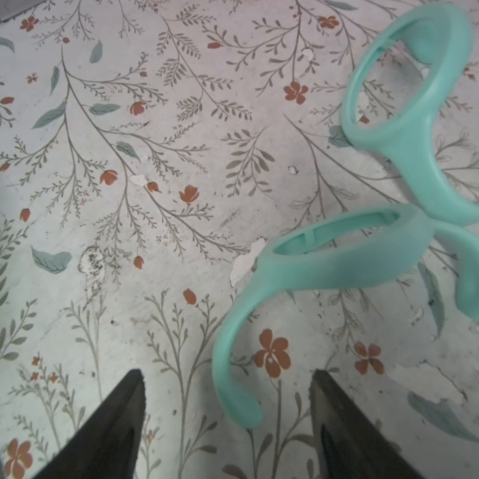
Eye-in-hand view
<question>Tell me whether the mint-green double handle at (367, 263) is left or right of the end effector.</question>
<answer>Right.</answer>
<question>How far must I push the gripper forward so the fingertips line up with the mint-green double handle at (367, 263)? [centimetres]</question>
<answer>1.0 centimetres.</answer>
